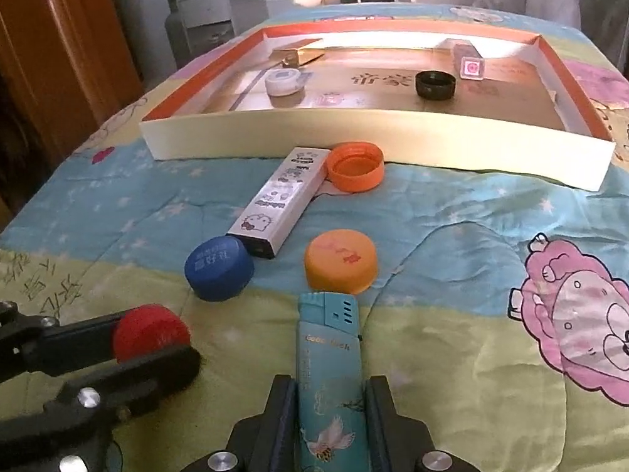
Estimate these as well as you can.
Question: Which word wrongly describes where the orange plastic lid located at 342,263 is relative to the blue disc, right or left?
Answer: Left

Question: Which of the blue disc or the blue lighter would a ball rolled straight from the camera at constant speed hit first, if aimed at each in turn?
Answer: The blue lighter

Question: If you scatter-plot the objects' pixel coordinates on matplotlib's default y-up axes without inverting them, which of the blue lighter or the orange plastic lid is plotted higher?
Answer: The blue lighter

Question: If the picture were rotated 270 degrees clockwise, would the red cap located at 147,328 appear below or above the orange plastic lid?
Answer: Below

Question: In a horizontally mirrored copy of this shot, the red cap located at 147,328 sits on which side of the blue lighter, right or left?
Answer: Right

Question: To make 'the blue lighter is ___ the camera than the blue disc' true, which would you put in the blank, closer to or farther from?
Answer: Closer to

